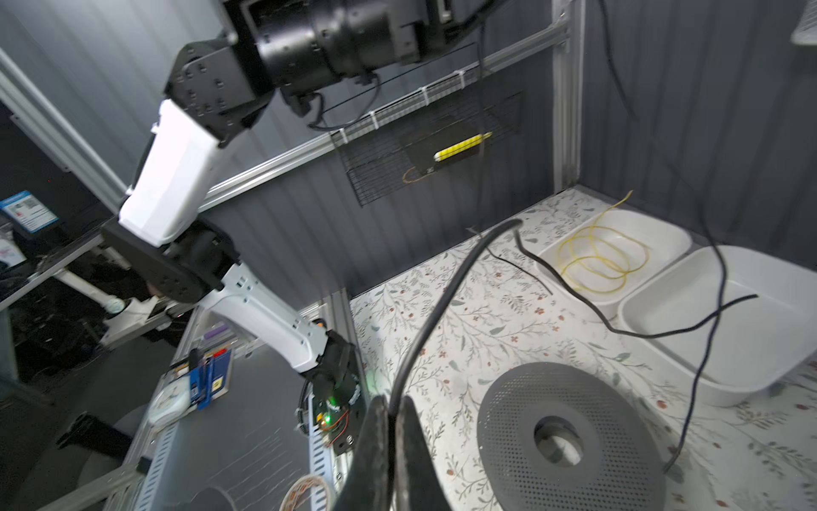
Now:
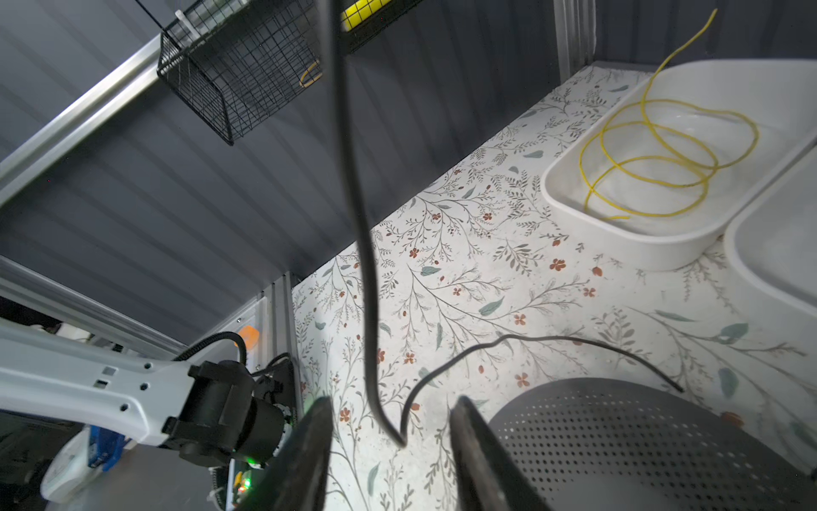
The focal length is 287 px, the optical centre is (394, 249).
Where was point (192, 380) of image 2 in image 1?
[326, 337]
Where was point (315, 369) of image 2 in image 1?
[373, 356]
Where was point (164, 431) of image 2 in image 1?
[316, 360]
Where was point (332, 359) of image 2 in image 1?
[386, 350]
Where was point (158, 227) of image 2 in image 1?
[275, 241]
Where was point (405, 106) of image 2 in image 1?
[450, 191]
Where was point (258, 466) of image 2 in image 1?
[337, 408]
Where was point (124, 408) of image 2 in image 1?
[302, 342]
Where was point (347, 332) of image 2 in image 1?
[397, 334]
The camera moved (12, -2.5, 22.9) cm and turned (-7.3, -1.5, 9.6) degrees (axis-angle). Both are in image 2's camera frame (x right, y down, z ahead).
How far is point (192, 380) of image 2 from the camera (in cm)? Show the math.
In image 1: (326, 337)
Lens distortion: small, but non-square pixels can throw off triangulation
Depth ≈ 29.2 cm
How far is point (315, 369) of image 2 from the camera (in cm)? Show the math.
In image 1: (373, 356)
Lens distortion: small
Without the rotation = (373, 356) rotated by (7.3, 1.5, -9.6) degrees = (396, 317)
Disparity in x = 396 - 315 = 81 px
Pixels from centre = 396 - 394 = 2 px
Depth = (focal length · move right - pixels from centre · move ahead) / disparity = (287 · 12 - 2 · 22.9) / 81 = (3444 - 45.8) / 81 = 3398.2 / 81 = 42.0 cm
